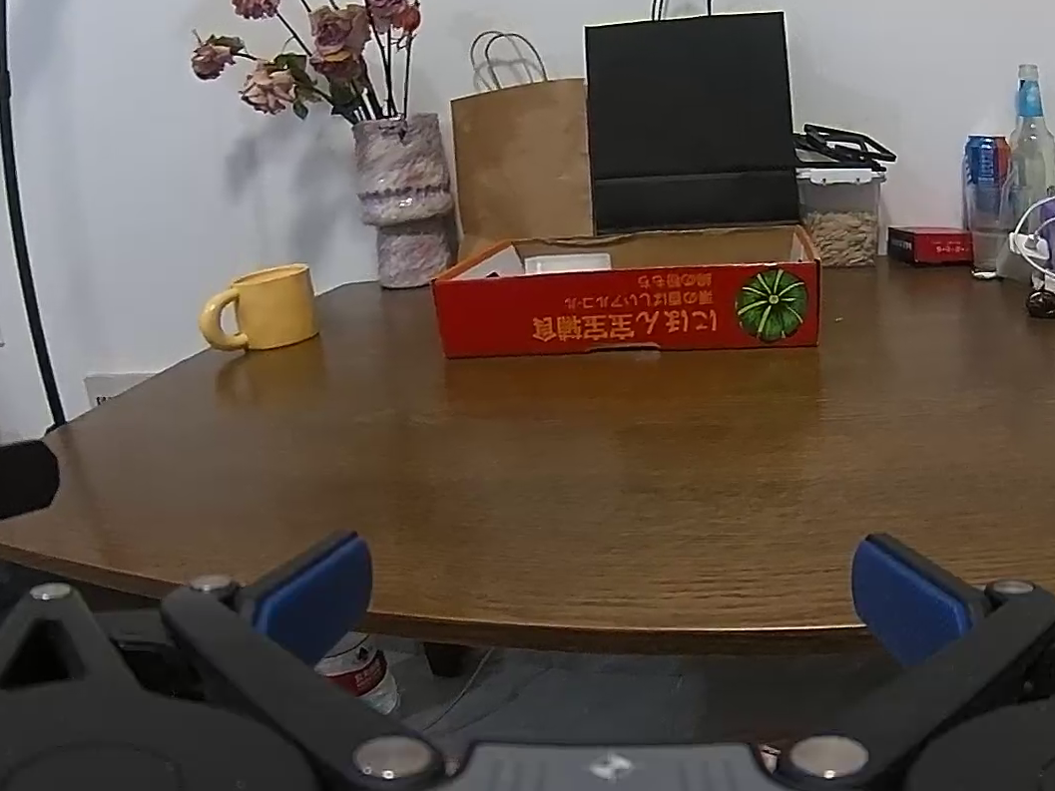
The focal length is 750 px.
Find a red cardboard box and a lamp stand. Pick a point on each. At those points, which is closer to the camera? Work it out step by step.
Red cardboard box: at (688, 289), depth ~ 59.3 cm
Lamp stand: at (50, 384), depth ~ 92.3 cm
Depths: 59.3 < 92.3
Answer: red cardboard box
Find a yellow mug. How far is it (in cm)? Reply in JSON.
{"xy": [271, 298], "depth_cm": 73.7}
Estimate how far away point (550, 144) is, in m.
0.955
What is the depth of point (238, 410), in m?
0.570
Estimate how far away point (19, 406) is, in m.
1.422
